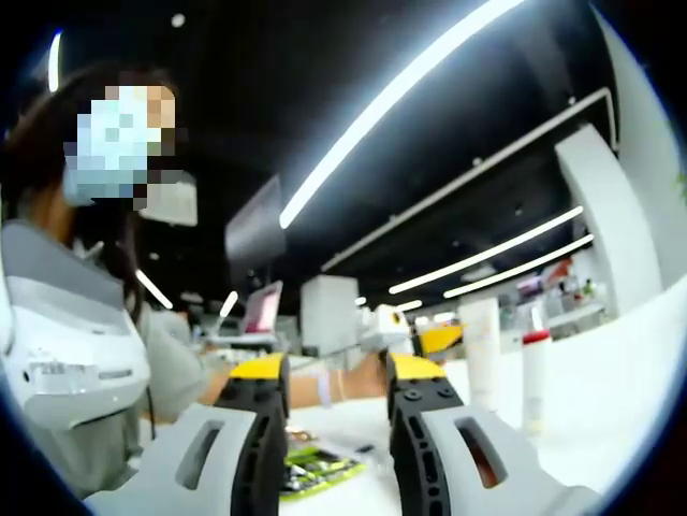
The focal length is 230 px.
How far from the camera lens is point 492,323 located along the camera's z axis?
0.777 feet

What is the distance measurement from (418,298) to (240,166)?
5114 millimetres

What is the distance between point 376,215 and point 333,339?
9.070 ft

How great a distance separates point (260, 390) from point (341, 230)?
382.5 cm

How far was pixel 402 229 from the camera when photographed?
3.744m

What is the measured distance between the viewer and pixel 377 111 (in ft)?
5.084

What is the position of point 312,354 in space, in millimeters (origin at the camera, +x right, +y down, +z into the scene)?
(-602, 2077, 4606)

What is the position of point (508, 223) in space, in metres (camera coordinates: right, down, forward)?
(3.099, -0.643, 3.371)

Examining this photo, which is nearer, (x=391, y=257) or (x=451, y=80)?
(x=451, y=80)

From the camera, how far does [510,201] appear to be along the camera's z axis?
9.357ft

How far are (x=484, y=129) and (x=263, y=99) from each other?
231.5 cm

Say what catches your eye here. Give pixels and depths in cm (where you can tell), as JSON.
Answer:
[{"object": "tall white bottle", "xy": [479, 355], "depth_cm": 23.5}, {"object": "table", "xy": [633, 366]}, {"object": "red-capped bottle", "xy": [534, 376]}]

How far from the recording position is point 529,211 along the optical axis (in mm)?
2980

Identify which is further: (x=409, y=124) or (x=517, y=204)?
(x=517, y=204)

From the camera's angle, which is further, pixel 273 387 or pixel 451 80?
pixel 451 80

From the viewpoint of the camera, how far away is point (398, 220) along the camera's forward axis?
3.379 metres

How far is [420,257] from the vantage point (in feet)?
15.175

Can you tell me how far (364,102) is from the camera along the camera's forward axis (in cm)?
181.4
